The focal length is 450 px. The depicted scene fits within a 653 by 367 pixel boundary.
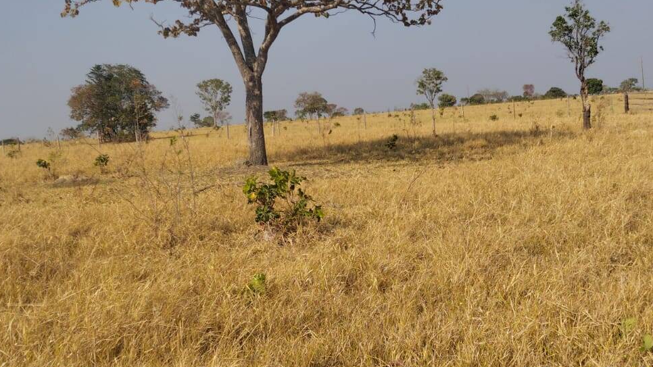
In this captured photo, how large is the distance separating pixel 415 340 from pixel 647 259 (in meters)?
2.07

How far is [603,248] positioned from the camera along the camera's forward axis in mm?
3398

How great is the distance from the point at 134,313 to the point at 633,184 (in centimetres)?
567

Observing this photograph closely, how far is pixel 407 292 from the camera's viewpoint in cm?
305

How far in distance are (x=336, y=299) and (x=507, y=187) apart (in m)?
3.79

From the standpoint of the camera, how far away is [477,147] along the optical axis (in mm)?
11787

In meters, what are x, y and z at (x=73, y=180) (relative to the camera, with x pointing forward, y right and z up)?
(11.37, -5.68, 0.02)

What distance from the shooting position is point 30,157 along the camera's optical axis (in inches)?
786

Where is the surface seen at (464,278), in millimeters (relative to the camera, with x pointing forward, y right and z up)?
(3113, 1006, -693)

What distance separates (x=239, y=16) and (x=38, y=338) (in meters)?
10.5

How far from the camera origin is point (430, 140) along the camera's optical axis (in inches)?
585

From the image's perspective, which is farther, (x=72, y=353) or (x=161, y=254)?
(x=161, y=254)

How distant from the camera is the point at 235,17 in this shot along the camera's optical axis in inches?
475

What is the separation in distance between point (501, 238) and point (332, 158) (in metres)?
9.24

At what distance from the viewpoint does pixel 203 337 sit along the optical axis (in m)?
2.75

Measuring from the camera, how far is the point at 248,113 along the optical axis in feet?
40.7

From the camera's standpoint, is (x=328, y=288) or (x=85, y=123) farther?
(x=85, y=123)

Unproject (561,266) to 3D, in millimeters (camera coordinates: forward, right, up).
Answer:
(3084, 1748, -618)

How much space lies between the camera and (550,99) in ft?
179

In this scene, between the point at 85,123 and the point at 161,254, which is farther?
the point at 85,123

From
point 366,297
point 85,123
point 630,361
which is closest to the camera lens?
point 630,361

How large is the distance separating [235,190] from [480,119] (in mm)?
22385

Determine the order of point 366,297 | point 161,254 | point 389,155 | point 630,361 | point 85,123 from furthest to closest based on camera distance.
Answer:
point 85,123 → point 389,155 → point 161,254 → point 366,297 → point 630,361
